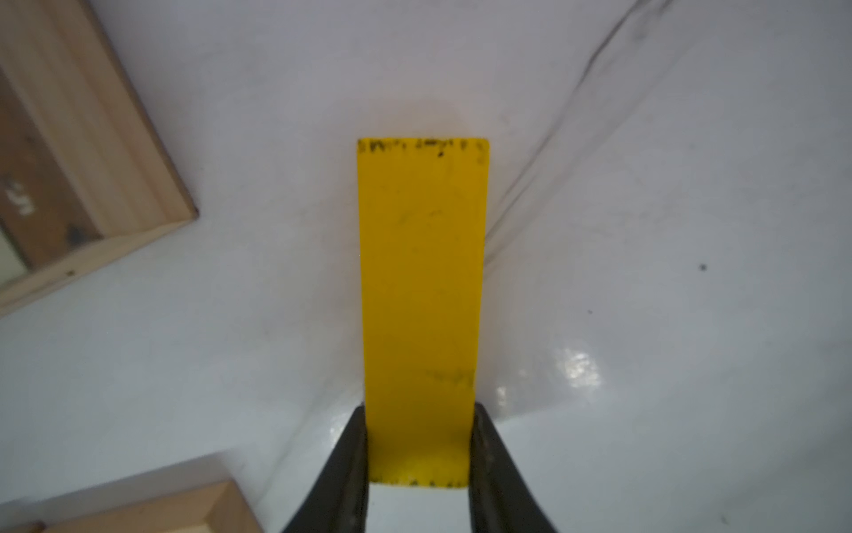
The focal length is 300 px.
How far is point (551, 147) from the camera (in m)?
0.077
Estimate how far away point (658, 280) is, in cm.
8.2
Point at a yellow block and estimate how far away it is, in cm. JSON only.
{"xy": [433, 387], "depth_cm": 7.6}
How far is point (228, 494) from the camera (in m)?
0.103
